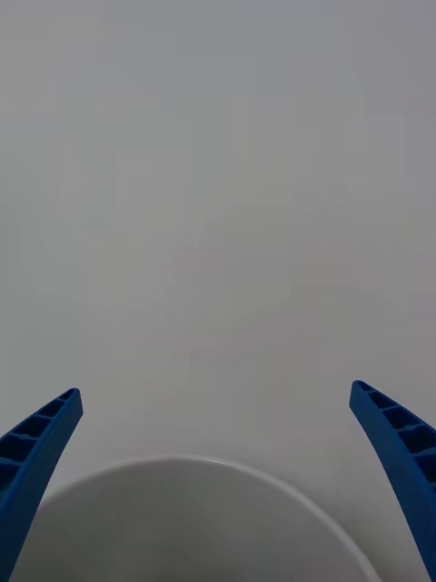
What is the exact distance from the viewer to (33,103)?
40.4 cm

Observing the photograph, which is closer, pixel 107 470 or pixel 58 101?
pixel 107 470

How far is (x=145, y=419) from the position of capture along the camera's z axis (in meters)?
0.33

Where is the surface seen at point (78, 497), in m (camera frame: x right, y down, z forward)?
(-0.087, 0.129, 0.221)

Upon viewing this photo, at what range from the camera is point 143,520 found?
24.8 centimetres

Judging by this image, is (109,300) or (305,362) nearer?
(305,362)

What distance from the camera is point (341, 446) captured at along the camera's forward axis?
245mm

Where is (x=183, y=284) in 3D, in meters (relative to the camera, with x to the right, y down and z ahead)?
(-0.028, -0.007, 0.309)

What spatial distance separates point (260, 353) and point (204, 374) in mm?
55

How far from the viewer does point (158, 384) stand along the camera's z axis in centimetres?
32.6

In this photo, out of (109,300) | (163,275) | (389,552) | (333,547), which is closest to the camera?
(333,547)

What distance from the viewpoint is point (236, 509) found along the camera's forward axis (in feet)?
0.81

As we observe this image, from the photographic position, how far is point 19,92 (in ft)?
1.36

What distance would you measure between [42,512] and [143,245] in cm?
21.5

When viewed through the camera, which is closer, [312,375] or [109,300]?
[312,375]

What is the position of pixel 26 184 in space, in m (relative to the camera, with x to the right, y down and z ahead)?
(-0.222, -0.126, 0.413)

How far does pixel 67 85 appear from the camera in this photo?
0.38 metres

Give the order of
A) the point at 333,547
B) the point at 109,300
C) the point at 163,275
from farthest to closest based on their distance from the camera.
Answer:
the point at 109,300 → the point at 163,275 → the point at 333,547

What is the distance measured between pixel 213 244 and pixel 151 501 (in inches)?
7.86

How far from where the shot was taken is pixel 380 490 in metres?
0.24

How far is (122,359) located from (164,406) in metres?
0.07

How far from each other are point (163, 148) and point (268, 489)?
0.955ft

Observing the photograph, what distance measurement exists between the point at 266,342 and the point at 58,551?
187 millimetres
